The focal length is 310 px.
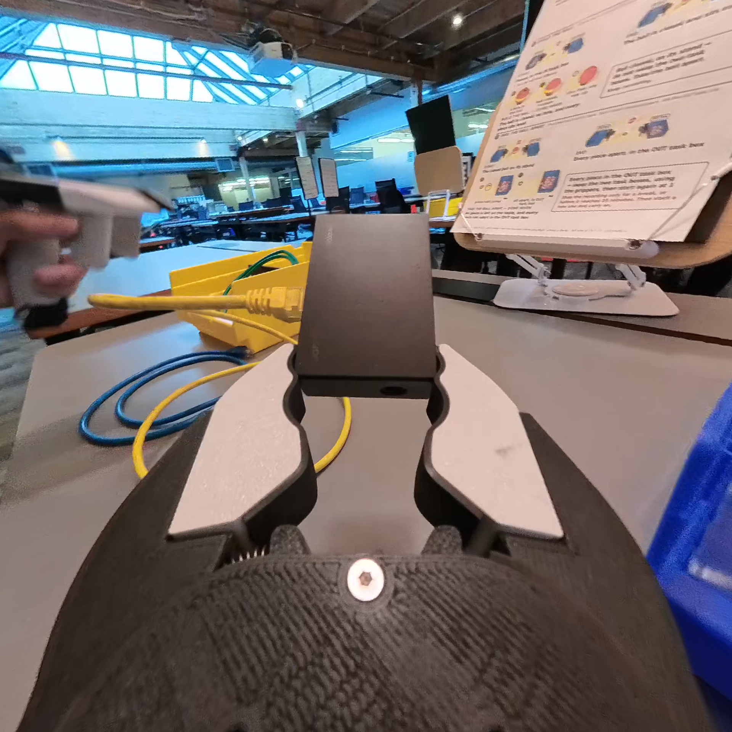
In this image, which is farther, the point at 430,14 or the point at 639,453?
the point at 430,14

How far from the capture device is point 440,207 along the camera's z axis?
6.476 feet

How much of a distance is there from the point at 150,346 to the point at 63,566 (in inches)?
15.01

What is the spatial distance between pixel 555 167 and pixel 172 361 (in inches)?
22.30

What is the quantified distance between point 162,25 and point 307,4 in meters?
1.996

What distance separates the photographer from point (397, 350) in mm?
115

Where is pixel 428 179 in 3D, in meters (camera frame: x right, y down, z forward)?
(0.394, -1.172, 1.929)

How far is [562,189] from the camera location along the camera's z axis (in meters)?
0.384

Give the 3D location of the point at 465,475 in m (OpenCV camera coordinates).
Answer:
(0.023, 0.026, 0.072)

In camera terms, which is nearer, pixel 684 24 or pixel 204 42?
pixel 684 24

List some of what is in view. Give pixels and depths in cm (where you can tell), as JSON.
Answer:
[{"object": "blue cord", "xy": [121, 403]}, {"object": "black switch", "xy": [366, 289], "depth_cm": 12.6}, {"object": "yellow ethernet cord", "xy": [273, 302]}]

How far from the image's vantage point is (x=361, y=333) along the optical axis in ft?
0.387

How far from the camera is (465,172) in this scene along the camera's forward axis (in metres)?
2.335

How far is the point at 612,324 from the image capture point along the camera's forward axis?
1.302 ft

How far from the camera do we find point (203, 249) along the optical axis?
1425mm

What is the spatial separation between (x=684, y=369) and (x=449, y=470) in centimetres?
35.9

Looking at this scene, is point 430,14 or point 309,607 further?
point 430,14

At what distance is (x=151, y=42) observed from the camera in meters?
4.641
